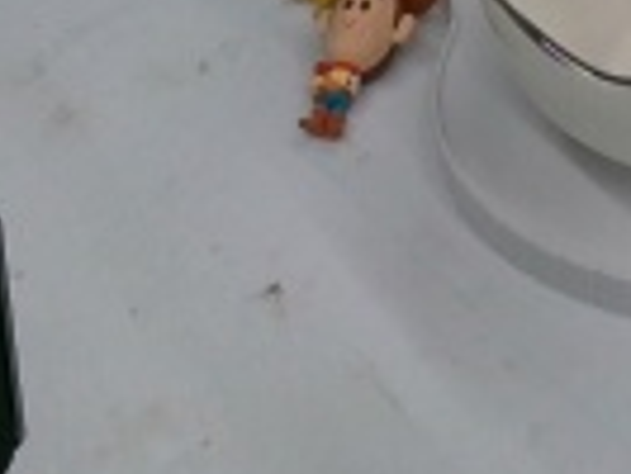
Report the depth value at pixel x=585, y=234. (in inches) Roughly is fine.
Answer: roughly 11 in
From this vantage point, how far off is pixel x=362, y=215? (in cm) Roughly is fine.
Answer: roughly 32 cm
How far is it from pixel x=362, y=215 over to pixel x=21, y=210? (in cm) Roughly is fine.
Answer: roughly 12 cm
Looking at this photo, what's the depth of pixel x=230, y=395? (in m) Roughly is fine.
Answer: roughly 0.28 m
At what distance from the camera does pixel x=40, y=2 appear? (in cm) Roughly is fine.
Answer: roughly 44 cm
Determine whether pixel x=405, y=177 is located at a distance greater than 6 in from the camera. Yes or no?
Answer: yes
